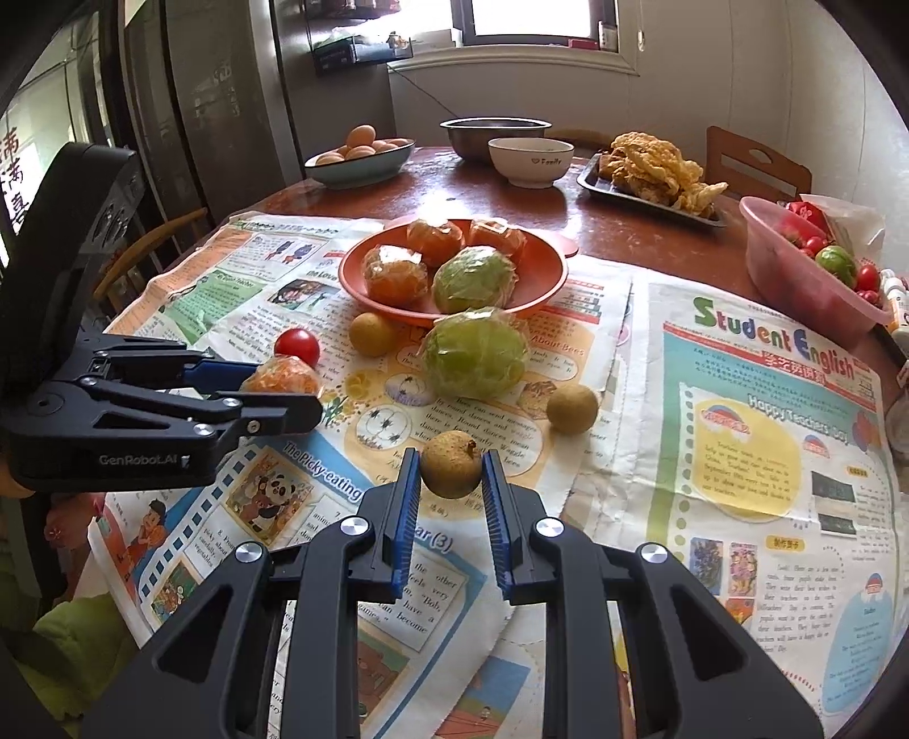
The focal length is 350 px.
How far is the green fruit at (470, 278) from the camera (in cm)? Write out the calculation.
Physical span ≈ 4.8 cm
Opposite edges: (433, 284), (514, 273)
Span in the image = √((514 - 433)² + (284 - 273)²) = 82 px
Distance from the camera = focal length × physical span / span in the image = 350 × 4.8 / 82 = 20.5 cm
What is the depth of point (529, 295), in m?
0.221
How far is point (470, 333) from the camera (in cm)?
15.4
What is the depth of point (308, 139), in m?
0.772
